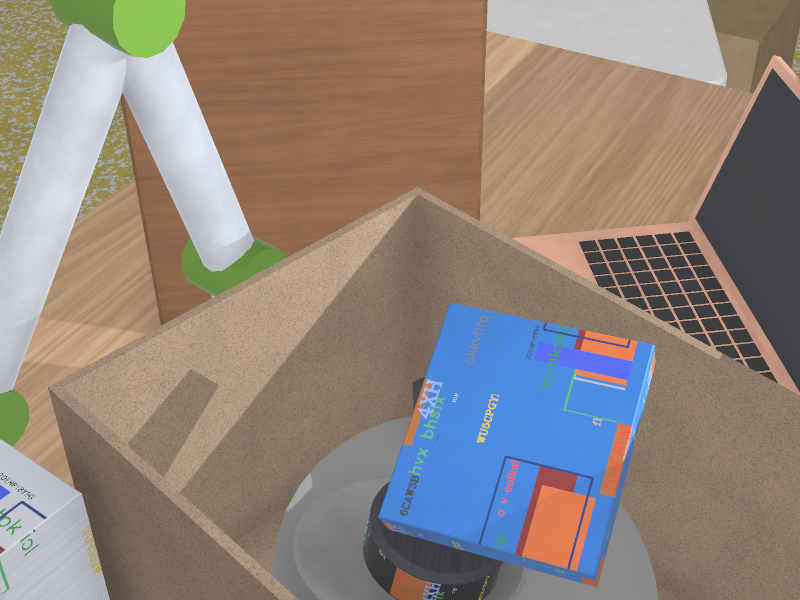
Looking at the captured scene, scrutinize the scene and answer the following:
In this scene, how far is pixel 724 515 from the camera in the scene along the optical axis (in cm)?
74.6

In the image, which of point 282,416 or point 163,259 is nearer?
point 282,416

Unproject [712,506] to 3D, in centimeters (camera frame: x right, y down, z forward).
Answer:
(20.0, 13.2, 75.0)

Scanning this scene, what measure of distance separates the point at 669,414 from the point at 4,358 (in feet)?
1.504

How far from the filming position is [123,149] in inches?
107.60

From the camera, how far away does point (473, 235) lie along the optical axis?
31.75 inches

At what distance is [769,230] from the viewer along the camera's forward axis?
103.1cm

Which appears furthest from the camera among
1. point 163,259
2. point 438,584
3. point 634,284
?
point 634,284

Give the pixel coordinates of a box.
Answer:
(521, 442)

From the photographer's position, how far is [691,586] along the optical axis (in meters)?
0.803

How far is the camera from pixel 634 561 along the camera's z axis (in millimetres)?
756

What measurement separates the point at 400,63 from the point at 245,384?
0.286m

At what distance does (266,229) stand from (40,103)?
2.115 metres

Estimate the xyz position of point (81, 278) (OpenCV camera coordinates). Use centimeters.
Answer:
(-30.5, -2.1, 112.5)

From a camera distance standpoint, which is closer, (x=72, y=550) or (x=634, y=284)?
(x=72, y=550)

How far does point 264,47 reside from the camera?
890 mm

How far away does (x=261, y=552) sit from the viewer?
0.856m

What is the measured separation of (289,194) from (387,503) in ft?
1.256
